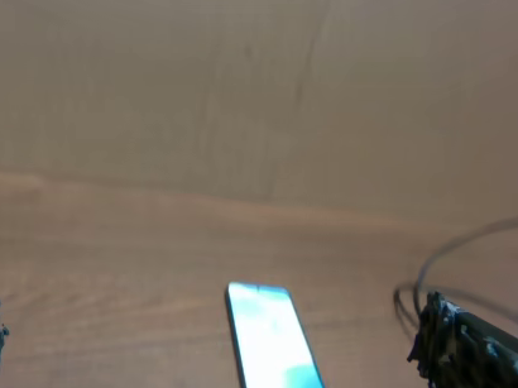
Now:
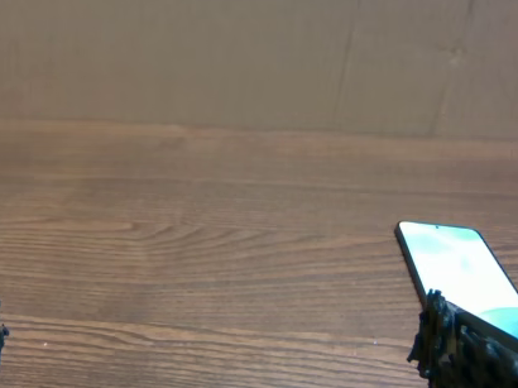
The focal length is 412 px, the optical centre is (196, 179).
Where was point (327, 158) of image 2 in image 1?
[177, 218]
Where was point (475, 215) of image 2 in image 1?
[290, 276]
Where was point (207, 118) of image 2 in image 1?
[67, 168]
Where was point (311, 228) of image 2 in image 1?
[152, 292]
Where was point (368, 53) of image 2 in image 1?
[218, 124]
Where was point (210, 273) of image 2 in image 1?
[48, 345]
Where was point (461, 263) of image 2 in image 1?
[272, 325]
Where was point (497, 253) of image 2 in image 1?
[300, 313]
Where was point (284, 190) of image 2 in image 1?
[133, 251]
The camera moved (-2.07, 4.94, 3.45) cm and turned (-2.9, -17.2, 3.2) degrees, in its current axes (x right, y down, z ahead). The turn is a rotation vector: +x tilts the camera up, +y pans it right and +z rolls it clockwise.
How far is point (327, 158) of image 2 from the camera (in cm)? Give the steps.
In image 1: (177, 218)
Lens distortion: small
Corrected for the turn = (177, 218) rotated by (2.9, 17.2, -3.2) degrees = (305, 195)
Parallax in y = 195 - 158 = 37 px
Pixels from centre = 195 - 179 = 16 px
Depth = (focal length × move down - pixels from centre × move ahead) / parallax = (412 × 4.94 - 16 × 3.45) / 37 = (2035.28 - 55.2) / 37 = 1980.08 / 37 = 53.5 cm
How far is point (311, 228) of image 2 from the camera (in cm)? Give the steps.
In image 1: (152, 292)
Lens distortion: small
Corrected for the turn = (152, 292) rotated by (2.9, 17.2, -3.2) degrees = (282, 270)
Parallax in y = 270 - 228 = 42 px
Pixels from centre = 270 - 179 = 91 px
Depth = (focal length × move down - pixels from centre × move ahead) / parallax = (412 × 4.94 - 91 × 3.45) / 42 = (2035.28 - 313.95) / 42 = 1721.33 / 42 = 41.0 cm
